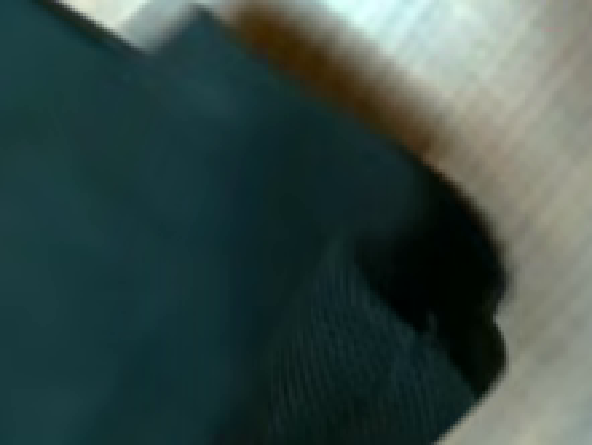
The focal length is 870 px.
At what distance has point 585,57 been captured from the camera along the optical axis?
4.97 inches

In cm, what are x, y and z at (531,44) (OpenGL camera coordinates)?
(3.4, 2.6, -12.7)

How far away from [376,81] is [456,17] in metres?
0.01

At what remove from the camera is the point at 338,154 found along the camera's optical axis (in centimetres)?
13.4

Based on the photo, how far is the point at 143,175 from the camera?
13.8 cm

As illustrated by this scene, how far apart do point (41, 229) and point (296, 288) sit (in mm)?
45

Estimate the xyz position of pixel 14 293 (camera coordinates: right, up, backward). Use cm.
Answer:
(-5.0, -1.3, -15.3)

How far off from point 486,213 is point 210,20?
0.171ft

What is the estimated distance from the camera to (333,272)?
5.34 inches

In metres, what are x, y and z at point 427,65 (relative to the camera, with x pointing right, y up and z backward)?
(0.019, 0.023, -0.131)

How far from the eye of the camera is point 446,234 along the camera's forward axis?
0.447 feet

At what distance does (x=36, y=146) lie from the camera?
0.14 m

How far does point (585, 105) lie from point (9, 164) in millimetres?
92

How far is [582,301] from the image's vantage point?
5.43 inches

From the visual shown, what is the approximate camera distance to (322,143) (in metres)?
0.13

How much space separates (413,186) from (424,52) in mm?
20

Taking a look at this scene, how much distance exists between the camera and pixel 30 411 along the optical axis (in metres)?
0.16

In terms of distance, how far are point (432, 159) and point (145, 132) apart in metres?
0.04
